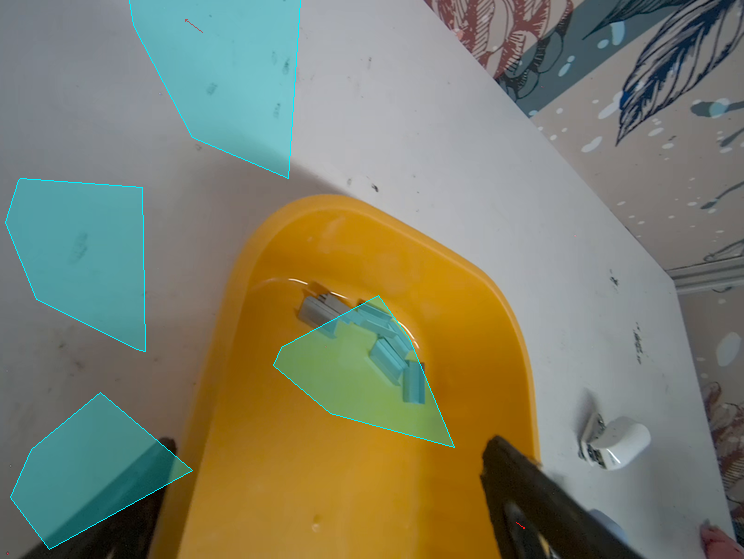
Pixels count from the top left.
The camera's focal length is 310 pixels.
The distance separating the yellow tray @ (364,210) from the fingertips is 8.5 centimeters.
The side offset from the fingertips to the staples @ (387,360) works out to 3.6 centimeters to the right.
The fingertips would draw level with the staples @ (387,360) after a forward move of 8.2 centimeters.
